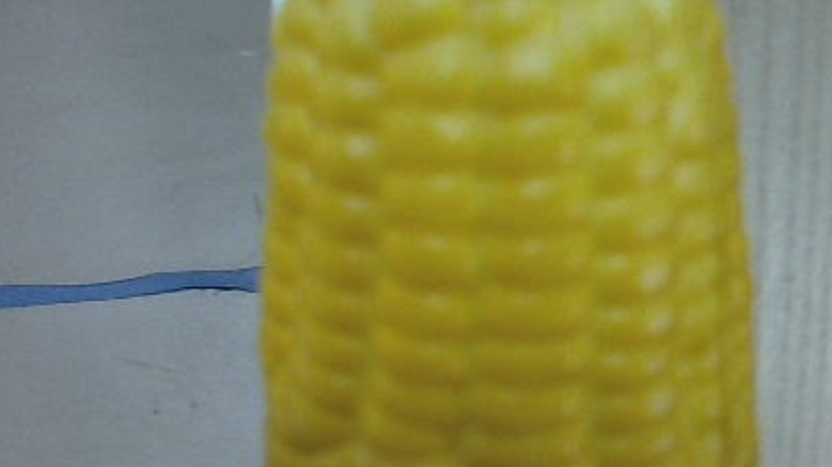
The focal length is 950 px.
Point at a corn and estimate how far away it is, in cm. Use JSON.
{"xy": [507, 281], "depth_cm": 9.1}
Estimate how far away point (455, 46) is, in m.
0.088
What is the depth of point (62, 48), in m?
0.343
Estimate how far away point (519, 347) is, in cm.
9.1
